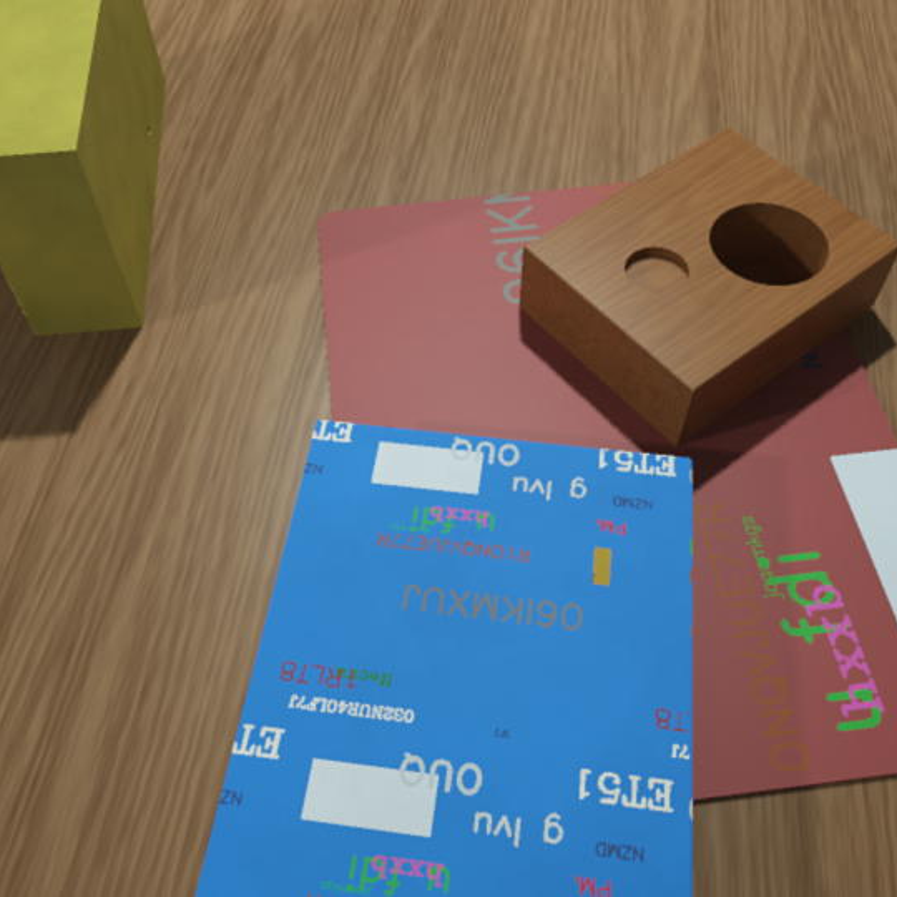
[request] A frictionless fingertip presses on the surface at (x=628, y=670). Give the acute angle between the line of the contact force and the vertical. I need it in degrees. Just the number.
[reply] 0
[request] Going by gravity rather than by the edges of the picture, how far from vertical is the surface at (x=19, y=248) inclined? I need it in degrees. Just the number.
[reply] 0
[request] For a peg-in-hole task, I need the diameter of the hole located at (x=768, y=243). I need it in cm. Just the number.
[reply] 4.5
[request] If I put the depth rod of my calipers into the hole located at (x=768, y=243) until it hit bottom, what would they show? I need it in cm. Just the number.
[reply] 3.1
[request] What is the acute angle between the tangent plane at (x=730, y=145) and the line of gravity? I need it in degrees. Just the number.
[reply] 90
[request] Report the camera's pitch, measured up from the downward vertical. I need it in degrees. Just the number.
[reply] 35
